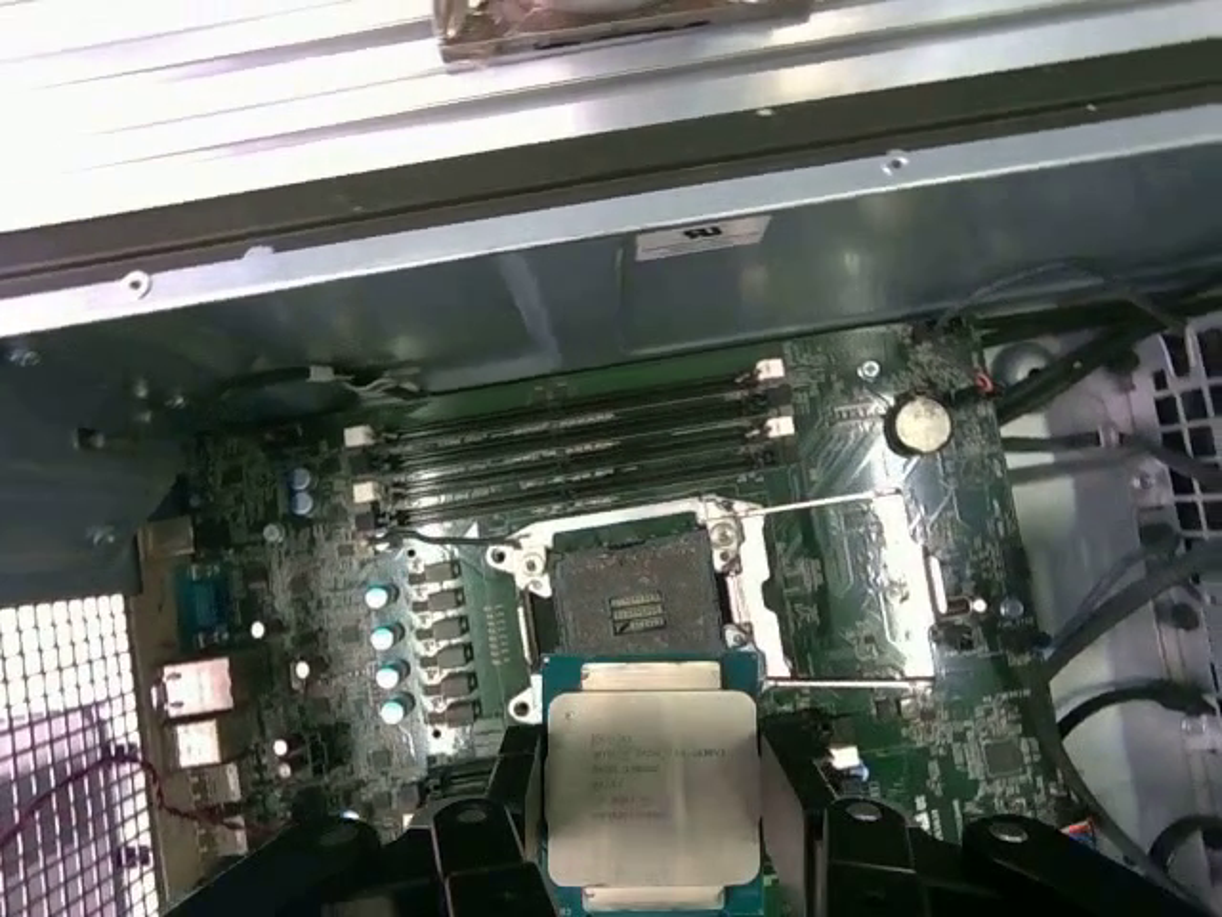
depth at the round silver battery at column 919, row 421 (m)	0.274
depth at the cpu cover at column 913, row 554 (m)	0.276
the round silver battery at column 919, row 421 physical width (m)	0.024
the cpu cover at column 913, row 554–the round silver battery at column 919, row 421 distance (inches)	1.9
